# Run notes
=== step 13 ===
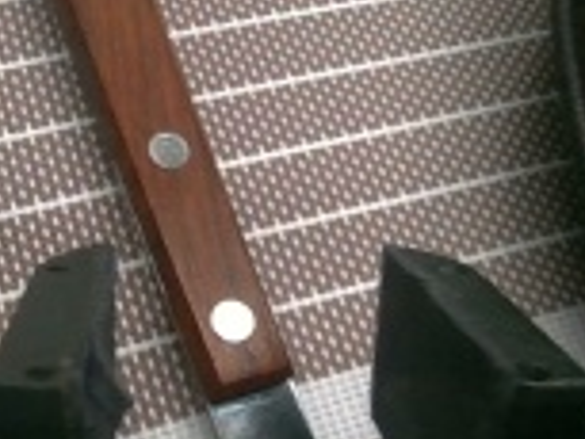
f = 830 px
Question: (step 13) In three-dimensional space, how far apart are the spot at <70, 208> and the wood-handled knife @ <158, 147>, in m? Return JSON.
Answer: {"estimate_m": 0.017}

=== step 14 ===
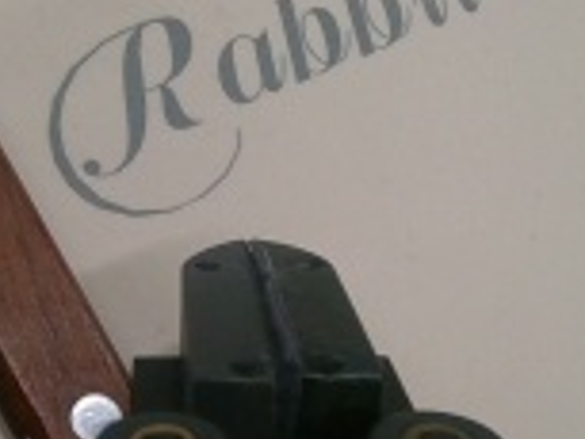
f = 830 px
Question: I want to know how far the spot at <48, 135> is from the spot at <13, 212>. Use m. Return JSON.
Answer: {"estimate_m": 0.023}

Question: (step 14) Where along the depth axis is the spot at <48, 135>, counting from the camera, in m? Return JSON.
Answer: {"estimate_m": 0.120}

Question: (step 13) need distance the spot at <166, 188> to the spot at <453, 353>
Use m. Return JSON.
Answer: {"estimate_m": 0.053}

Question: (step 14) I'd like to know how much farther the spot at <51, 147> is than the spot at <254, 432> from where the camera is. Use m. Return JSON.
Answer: {"estimate_m": 0.043}

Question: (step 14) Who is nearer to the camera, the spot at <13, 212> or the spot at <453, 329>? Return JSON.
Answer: {"estimate": "spot at <13, 212>"}

